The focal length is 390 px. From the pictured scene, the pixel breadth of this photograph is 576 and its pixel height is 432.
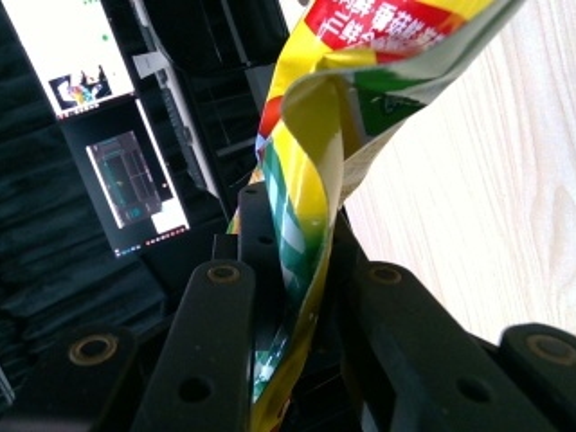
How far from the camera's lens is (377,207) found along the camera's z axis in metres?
0.52

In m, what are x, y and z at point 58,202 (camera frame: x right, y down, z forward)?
(-1.159, -0.068, 1.871)

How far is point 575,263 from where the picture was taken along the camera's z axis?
28.2cm

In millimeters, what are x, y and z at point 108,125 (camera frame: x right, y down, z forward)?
(-739, -375, 1547)

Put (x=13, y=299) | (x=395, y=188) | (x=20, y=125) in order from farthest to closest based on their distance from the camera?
(x=13, y=299), (x=20, y=125), (x=395, y=188)

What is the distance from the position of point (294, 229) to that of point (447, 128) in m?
0.31

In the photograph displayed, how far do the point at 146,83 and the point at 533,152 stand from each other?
5.365 feet

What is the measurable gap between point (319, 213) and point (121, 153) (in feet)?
5.52

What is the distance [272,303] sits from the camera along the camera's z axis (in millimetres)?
82

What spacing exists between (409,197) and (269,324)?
384 mm

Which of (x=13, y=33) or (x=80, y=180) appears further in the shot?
(x=80, y=180)

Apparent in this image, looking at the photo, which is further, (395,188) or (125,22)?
(125,22)

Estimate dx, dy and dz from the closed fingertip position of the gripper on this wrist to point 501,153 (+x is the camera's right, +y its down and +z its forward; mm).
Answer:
(157, -52, 189)

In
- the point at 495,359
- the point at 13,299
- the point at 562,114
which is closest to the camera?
the point at 495,359

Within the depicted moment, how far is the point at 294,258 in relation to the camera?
7.7cm

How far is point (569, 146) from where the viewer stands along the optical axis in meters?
0.25

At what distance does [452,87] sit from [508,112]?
53mm

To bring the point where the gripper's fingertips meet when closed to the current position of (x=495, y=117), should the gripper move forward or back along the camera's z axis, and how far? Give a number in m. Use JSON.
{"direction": "forward", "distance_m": 0.181}

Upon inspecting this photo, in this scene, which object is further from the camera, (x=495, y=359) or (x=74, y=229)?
(x=74, y=229)

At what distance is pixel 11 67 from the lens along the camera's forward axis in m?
1.72

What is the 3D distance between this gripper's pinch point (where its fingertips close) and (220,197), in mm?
1145

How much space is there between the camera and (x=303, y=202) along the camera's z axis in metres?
0.07

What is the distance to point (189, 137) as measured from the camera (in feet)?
4.51

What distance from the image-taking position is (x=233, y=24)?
123.6cm

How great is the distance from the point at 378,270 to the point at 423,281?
430mm

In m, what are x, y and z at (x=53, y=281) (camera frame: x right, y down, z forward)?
(-1.228, 0.345, 1.933)

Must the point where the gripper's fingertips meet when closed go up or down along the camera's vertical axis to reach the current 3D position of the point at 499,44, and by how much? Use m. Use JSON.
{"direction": "up", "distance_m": 0.120}
